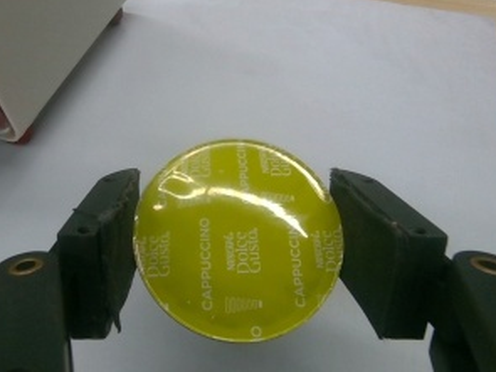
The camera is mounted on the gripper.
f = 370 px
- the yellow-lidded coffee capsule at (239, 233) est. width: 5.0 centimetres
- depth reading for the yellow-lidded coffee capsule at (239, 233): 8.7 centimetres
